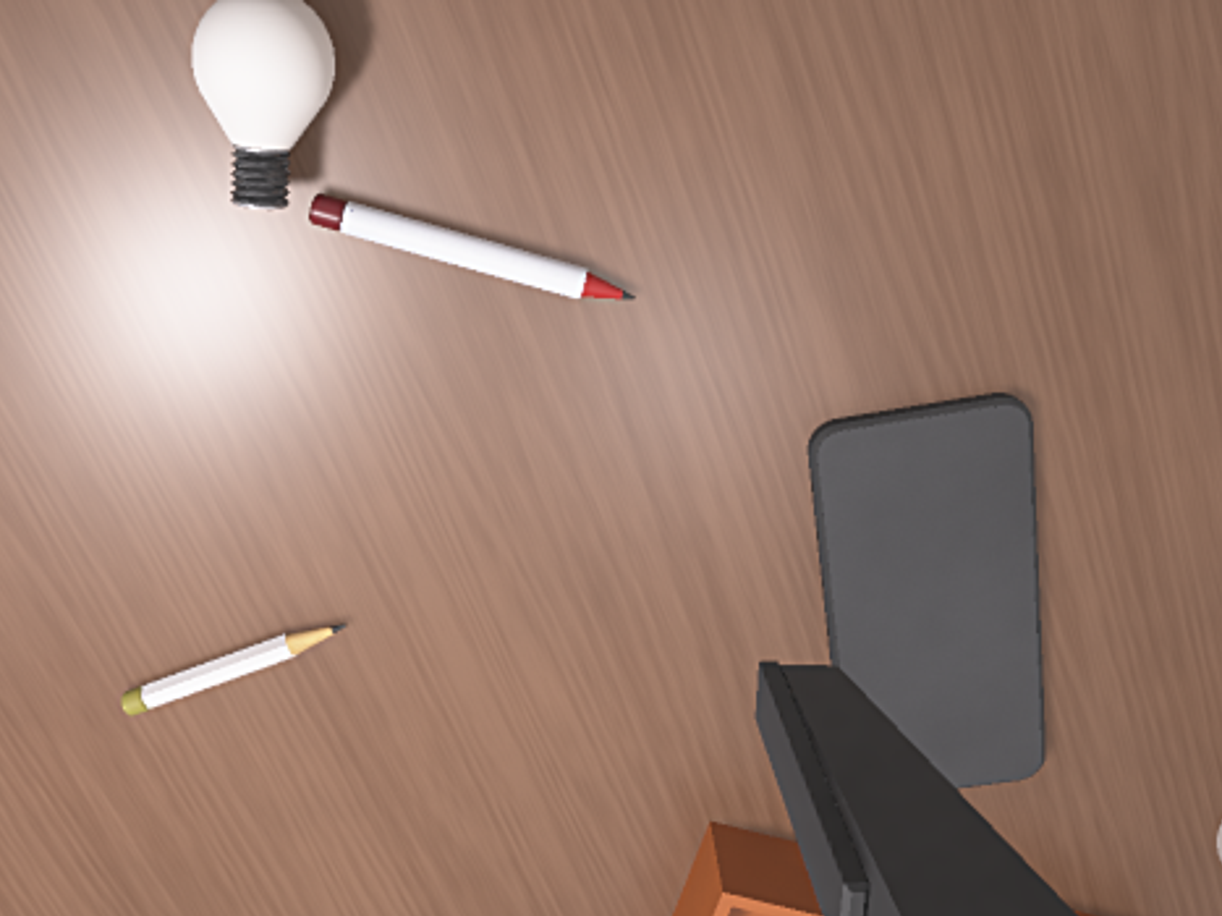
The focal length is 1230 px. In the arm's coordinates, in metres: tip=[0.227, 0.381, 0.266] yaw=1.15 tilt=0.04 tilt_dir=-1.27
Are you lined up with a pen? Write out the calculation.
Pen: at (459, 249)
Where the gripper would land: (450, 213)
Error right in the image ≈ 0.003 m
Error up in the image ≈ -0.009 m
Image right, in the arm's axes = (cos(yaw), sin(yaw)) = (cos(1.15), sin(1.15)) = (0.408, 0.913)
Image up, in the arm's axes = (-sin(yaw), cos(yaw)) = (-0.913, 0.408)
Move = error right · image right + error up · image up = 0.003 · (0.408, 0.913) + (-0.009) · (-0.913, 0.408) = (0.009, -0.001) m
New position = tip + move = (0.227, 0.381) + (0.009, -0.001) = (0.236, 0.380) m
Distance to move = √(0.009² + (-0.001)²) = 0.009 m
Lined up (within 0.02 m)? 0.009 < 0.02, so yes
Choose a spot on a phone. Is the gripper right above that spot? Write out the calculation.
Phone: at (938, 577)
Where the gripper would land: (450, 213)
Error right in the image ≈ 0.157 m
Error up in the image ≈ -0.117 m
Image right, in the arm's axes = (cos(yaw), sin(yaw)) = (cos(1.15), sin(1.15)) = (0.408, 0.913)
Image up, in the arm's axes = (-sin(yaw), cos(yaw)) = (-0.913, 0.408)
Move = error right · image right + error up · image up = 0.157 · (0.408, 0.913) + (-0.117) · (-0.913, 0.408) = (0.171, 0.096) m
New position = tip + move = (0.227, 0.381) + (0.171, 0.096) = (0.398, 0.477) m
Distance to move = √(0.171² + 0.096²) = 0.196 m
Lined up (within 0.02 m)? 0.196 ≥ 0.02, so no
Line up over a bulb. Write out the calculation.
Bulb: at (262, 87)
Where the gripper would land: (450, 213)
Error right in the image ≈ -0.045 m
Error up in the image ≈ 0.040 m
Image right, in the arm's axes = (cos(yaw), sin(yaw)) = (cos(1.15), sin(1.15)) = (0.408, 0.913)
Image up, in the arm's axes = (-sin(yaw), cos(yaw)) = (-0.913, 0.408)
Move = error right · image right + error up · image up = -0.045 · (0.408, 0.913) + 0.040 · (-0.913, 0.408) = (-0.055, -0.025) m
New position = tip + move = (0.227, 0.381) + (-0.055, -0.025) = (0.172, 0.356) m
Distance to move = √((-0.055)² + (-0.025)²) = 0.060 m
Already lined up (within 0.02 m)? 0.060 ≥ 0.02, so no
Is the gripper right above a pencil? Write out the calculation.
Pencil: at (221, 671)
Where the gripper would land: (450, 213)
Error right in the image ≈ -0.084 m
Error up in the image ≈ -0.154 m
Image right, in the arm's axes = (cos(yaw), sin(yaw)) = (cos(1.15), sin(1.15)) = (0.408, 0.913)
Image up, in the arm's axes = (-sin(yaw), cos(yaw)) = (-0.913, 0.408)
Move = error right · image right + error up · image up = -0.084 · (0.408, 0.913) + (-0.154) · (-0.913, 0.408) = (0.106, -0.140) m
New position = tip + move = (0.227, 0.381) + (0.106, -0.140) = (0.333, 0.241) m
Distance to move = √(0.106² + (-0.140)²) = 0.176 m
Lined up (within 0.02 m)? 0.176 ≥ 0.02, so no
